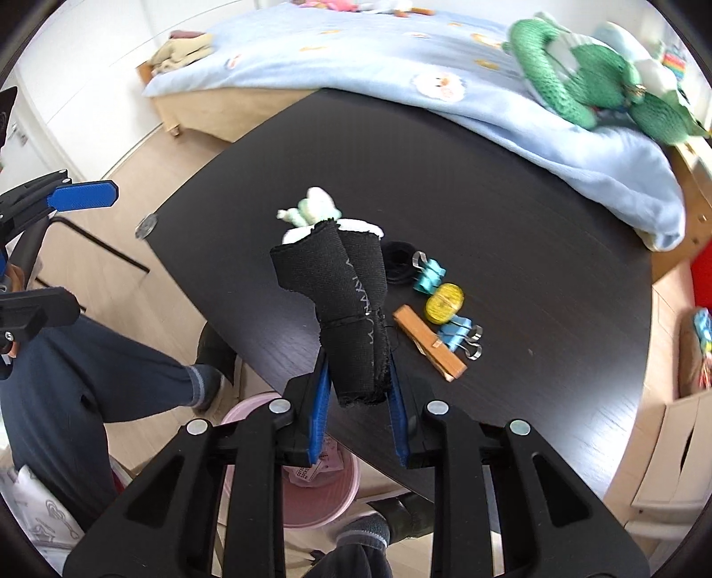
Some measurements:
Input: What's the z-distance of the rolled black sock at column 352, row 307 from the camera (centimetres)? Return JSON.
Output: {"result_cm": 9.9}
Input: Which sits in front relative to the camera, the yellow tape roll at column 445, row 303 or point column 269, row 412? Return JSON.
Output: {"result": "point column 269, row 412"}
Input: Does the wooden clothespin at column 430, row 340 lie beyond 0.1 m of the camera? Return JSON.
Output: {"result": true}
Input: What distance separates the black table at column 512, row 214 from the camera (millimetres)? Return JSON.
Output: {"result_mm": 237}
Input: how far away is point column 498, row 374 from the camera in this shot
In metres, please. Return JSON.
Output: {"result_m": 0.173}
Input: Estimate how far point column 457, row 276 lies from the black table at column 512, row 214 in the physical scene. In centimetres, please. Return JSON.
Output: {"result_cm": 10.4}
